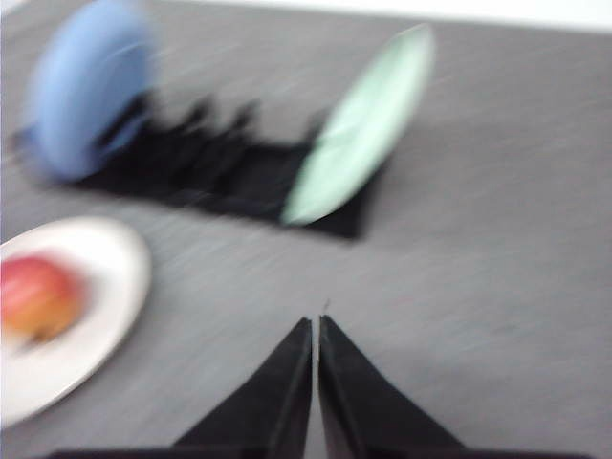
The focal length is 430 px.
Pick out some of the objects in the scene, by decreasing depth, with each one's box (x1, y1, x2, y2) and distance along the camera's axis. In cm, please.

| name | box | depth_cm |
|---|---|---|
| light green plate | [281, 25, 434, 225] | 49.9 |
| white plate | [1, 217, 151, 428] | 44.6 |
| blue plate | [22, 0, 153, 181] | 42.5 |
| red apple | [0, 255, 84, 340] | 37.0 |

